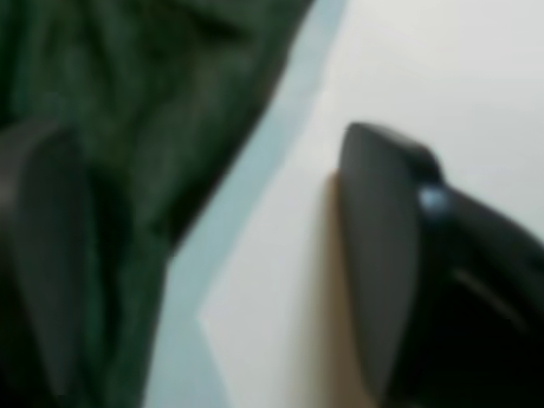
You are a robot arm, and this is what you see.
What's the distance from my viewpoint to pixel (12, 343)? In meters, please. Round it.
0.08

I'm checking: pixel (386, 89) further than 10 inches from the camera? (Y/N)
N.

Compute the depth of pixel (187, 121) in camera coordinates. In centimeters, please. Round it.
11

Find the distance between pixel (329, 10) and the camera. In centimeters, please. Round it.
12

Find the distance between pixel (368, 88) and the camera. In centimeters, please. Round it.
12

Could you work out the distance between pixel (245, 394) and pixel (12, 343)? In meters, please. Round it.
0.05

